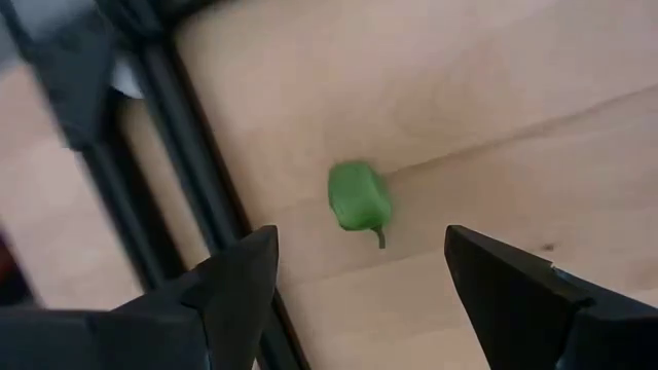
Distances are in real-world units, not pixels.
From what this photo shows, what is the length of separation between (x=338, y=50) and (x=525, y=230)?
131 mm

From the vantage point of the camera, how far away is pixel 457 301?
0.592 ft

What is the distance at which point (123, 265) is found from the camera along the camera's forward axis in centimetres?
20.4

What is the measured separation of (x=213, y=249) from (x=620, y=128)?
0.209 meters

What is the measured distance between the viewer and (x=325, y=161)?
182 millimetres

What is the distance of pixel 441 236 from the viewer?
176 mm

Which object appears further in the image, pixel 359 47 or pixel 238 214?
pixel 238 214

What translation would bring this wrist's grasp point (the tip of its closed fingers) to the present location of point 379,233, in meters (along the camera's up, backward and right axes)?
(-0.005, -0.065, 0.015)

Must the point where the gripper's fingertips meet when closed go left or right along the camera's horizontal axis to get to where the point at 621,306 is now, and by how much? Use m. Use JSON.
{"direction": "right", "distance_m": 0.041}

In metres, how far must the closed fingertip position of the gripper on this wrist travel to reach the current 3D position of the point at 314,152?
0.084

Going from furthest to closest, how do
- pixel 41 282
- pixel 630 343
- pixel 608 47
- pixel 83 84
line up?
pixel 41 282 > pixel 83 84 > pixel 608 47 > pixel 630 343

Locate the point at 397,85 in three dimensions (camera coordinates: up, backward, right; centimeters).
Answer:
(5.1, -16.7, 3.3)

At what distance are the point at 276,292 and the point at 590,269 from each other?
16.7 centimetres

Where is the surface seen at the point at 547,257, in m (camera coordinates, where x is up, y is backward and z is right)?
(-0.035, -0.166, 0.109)

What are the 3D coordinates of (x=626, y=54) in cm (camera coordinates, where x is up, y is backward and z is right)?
(5.9, -14.5, 12.9)

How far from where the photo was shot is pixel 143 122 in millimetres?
194

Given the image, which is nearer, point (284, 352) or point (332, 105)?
point (332, 105)

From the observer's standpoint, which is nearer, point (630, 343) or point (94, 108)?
point (630, 343)

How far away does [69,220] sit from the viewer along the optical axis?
21.2 centimetres

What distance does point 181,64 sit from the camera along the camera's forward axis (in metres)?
0.185

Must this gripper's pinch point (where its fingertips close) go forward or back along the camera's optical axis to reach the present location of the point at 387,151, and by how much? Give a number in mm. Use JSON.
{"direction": "forward", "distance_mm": 64}

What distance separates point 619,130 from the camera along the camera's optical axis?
15.0cm

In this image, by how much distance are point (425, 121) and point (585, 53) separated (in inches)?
2.94

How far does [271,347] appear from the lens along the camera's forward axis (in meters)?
0.196

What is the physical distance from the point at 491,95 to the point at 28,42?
9.76 inches

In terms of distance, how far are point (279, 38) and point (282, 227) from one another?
104 millimetres

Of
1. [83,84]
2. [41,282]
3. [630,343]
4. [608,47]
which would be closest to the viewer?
[630,343]
